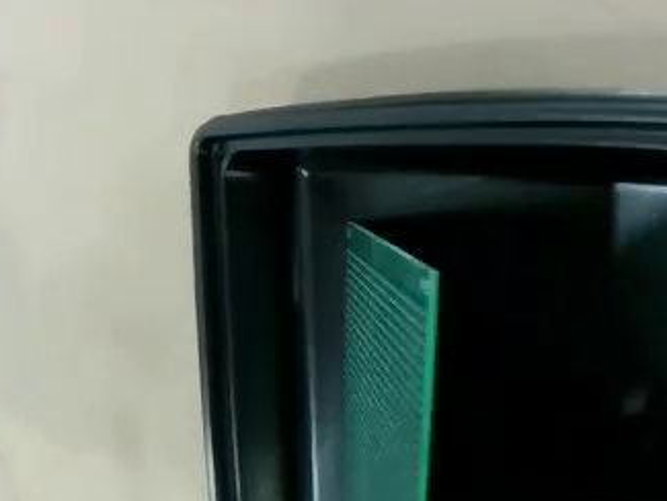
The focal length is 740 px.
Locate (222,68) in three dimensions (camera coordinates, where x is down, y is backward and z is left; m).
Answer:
(-0.059, -0.232, 0.035)

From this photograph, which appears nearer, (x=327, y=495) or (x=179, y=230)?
(x=327, y=495)

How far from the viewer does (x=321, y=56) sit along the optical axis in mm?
203

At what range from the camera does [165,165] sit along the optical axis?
10.09 inches

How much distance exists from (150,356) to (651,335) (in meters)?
0.191

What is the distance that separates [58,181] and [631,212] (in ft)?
0.818

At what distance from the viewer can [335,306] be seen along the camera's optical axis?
204 mm

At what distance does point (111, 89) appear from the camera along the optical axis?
10.89 inches

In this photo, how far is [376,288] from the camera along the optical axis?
16.2 cm

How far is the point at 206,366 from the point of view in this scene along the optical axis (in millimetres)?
198

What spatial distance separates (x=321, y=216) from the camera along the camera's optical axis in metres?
0.205

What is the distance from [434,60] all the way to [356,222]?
47mm

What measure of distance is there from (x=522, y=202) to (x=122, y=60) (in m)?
0.175

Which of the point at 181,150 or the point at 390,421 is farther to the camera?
the point at 181,150

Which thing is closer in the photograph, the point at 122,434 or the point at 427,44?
the point at 427,44

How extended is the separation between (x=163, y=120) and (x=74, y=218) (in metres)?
0.077

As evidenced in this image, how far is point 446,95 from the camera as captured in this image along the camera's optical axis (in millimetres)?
141

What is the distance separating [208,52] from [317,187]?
6.8cm

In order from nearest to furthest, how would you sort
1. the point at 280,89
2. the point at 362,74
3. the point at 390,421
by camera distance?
1. the point at 390,421
2. the point at 362,74
3. the point at 280,89

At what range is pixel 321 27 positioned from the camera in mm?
203

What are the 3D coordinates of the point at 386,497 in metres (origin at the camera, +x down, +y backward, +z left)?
(0.052, -0.149, -0.011)

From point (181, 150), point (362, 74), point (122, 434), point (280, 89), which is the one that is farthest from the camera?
point (122, 434)

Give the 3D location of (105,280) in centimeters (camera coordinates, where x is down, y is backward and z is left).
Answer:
(1.1, -29.2, 9.3)
